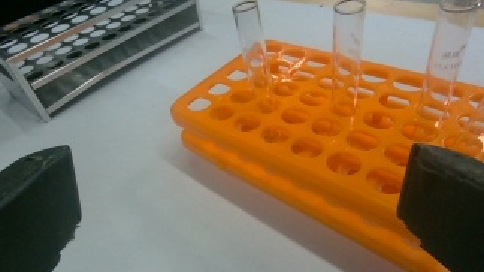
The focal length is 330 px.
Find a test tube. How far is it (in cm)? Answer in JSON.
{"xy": [350, 12], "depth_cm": 15.7}
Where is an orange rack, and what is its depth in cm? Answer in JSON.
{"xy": [323, 159], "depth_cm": 18.0}
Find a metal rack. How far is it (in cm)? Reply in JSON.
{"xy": [57, 50], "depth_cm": 34.1}
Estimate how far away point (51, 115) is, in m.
0.35
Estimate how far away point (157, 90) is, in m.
0.35
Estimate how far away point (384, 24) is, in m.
0.38
